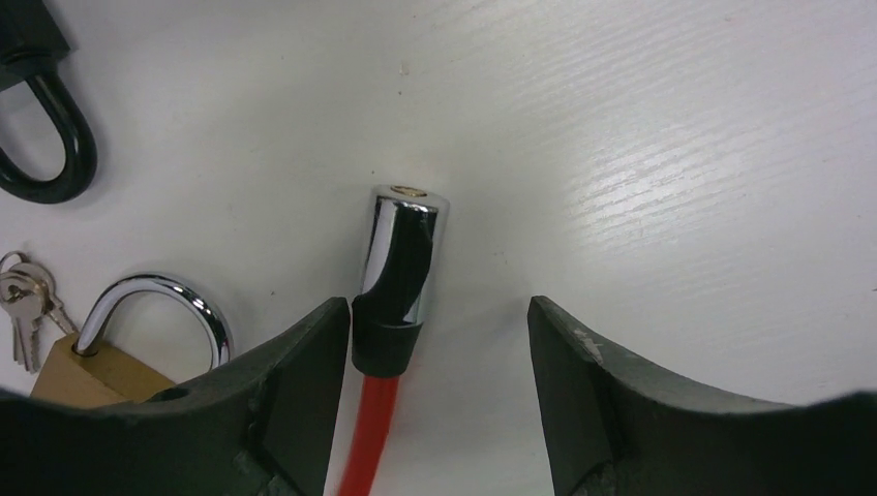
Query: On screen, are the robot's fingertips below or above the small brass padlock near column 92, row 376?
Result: above
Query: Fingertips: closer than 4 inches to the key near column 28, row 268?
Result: no
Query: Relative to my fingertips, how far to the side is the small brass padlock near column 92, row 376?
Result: 129 millimetres to the left
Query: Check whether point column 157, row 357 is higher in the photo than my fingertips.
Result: no
